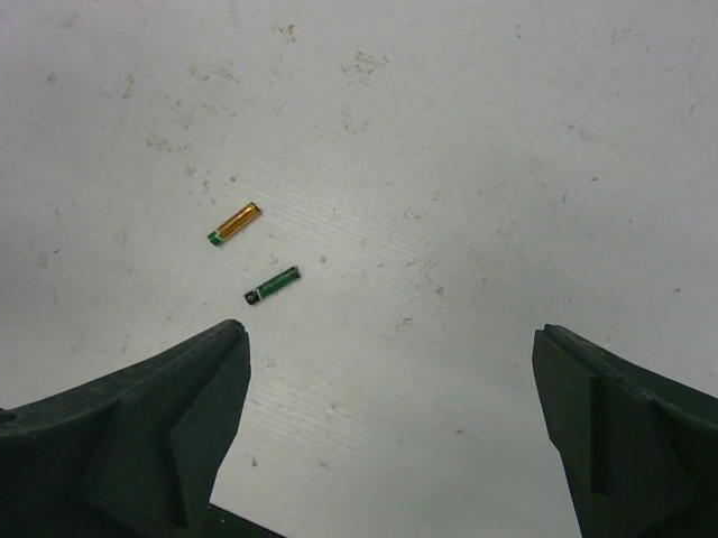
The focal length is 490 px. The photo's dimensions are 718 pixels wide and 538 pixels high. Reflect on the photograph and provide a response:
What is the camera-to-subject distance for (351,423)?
0.359m

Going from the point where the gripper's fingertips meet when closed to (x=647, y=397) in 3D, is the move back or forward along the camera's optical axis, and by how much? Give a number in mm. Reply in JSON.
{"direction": "back", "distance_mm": 67}

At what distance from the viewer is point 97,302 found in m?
0.380

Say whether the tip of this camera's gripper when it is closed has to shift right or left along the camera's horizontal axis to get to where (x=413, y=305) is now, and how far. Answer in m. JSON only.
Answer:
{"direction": "right", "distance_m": 0.032}

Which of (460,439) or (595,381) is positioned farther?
(460,439)

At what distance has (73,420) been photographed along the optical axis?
0.075m

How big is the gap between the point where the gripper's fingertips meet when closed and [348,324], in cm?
21.9

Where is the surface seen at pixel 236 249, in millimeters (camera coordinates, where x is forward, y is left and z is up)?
(378, 92, 15)

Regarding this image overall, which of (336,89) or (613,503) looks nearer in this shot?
(613,503)

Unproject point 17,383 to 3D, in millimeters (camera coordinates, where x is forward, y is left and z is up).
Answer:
(376, 250, -84)

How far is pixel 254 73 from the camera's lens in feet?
1.288

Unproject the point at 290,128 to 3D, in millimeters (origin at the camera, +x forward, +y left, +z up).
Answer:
(386, 53, 110)

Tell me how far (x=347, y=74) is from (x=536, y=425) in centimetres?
30.7

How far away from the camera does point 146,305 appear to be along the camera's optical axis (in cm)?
37.7

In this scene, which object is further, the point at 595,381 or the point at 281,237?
the point at 281,237

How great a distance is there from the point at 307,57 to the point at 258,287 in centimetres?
18.7

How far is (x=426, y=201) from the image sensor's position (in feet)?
1.225

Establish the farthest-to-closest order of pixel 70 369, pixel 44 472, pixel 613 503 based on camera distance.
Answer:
pixel 70 369 → pixel 613 503 → pixel 44 472

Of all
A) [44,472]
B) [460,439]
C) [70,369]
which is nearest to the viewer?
[44,472]

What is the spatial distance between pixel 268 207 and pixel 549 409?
28.9 centimetres

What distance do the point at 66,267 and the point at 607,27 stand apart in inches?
18.38

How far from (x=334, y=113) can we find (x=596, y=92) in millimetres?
210

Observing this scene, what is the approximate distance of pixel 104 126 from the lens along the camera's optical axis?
0.394m

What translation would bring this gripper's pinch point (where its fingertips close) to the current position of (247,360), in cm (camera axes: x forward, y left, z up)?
(0.3, 4.3, -1.0)

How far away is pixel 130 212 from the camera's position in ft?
1.265

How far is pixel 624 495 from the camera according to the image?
0.088 meters
